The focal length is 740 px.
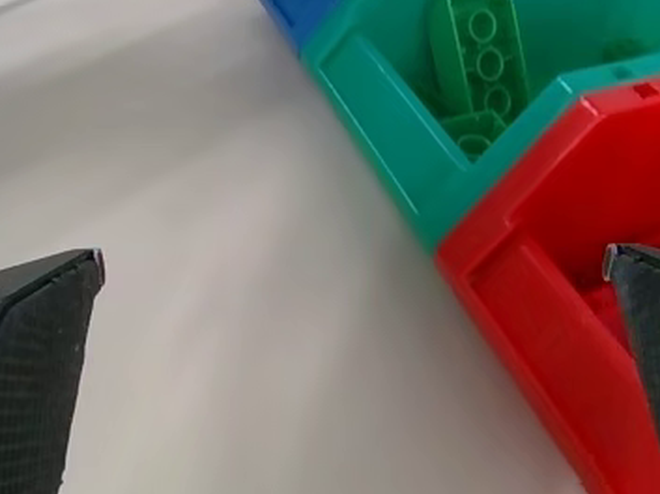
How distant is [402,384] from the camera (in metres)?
0.227

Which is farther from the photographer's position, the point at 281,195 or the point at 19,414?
the point at 281,195

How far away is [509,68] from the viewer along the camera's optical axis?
0.297m

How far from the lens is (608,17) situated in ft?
1.086

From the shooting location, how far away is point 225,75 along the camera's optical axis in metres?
0.345

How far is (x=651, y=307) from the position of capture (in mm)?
95

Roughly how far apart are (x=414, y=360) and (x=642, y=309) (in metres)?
0.138

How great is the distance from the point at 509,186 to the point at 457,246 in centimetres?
2.3

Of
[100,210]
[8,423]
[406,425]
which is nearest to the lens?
[8,423]

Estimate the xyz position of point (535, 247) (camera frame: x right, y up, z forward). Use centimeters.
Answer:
(5.6, 0.0, 20.1)

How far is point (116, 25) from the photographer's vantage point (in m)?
0.379

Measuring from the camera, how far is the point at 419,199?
0.238 m

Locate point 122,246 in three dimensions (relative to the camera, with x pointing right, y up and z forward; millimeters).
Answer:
(-76, 1, 269)

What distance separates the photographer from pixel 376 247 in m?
0.265

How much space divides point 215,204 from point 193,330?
0.059 meters

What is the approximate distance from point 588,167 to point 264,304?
11.1 cm

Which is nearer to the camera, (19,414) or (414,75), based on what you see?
(19,414)

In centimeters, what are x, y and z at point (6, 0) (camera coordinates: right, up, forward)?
(-17.9, 13.6, 39.8)

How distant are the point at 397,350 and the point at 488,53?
13.3cm

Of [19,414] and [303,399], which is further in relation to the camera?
[303,399]

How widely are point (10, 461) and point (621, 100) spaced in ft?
0.587

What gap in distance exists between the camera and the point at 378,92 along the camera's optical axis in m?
0.263

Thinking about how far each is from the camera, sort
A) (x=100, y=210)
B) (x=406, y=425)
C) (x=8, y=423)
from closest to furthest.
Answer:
(x=8, y=423) < (x=406, y=425) < (x=100, y=210)
